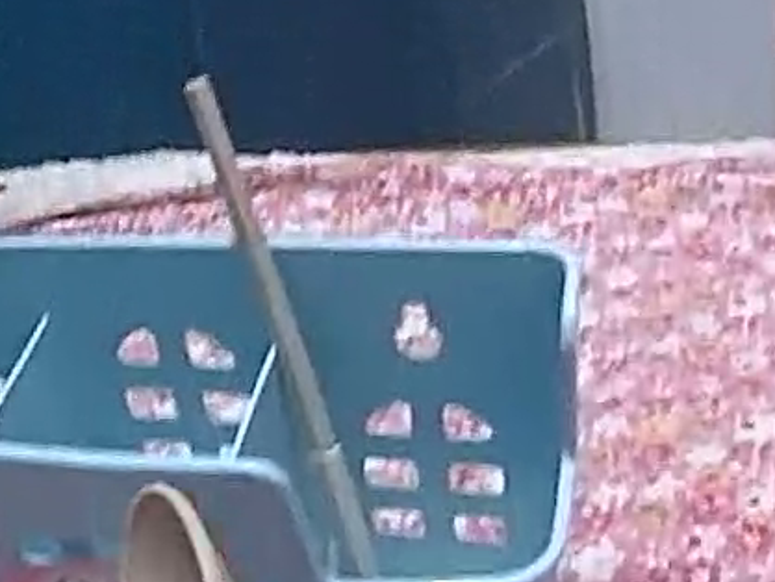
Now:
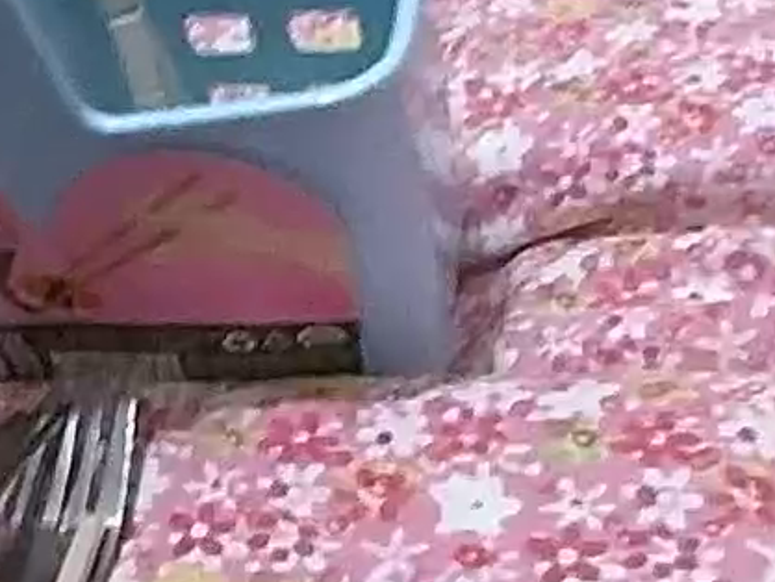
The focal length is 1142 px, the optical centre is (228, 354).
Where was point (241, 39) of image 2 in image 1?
[408, 478]
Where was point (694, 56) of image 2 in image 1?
[756, 477]
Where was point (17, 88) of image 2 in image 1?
[269, 559]
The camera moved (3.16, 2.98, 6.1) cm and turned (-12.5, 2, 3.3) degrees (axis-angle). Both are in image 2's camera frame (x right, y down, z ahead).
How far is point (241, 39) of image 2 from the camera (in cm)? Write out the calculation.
In image 1: (408, 478)
Lens distortion: too large to triangulate
Depth by eye ≈ 22.5 cm
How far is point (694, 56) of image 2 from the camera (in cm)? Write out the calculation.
In image 1: (756, 477)
Lens distortion: too large to triangulate
Depth by eye ≈ 24.2 cm
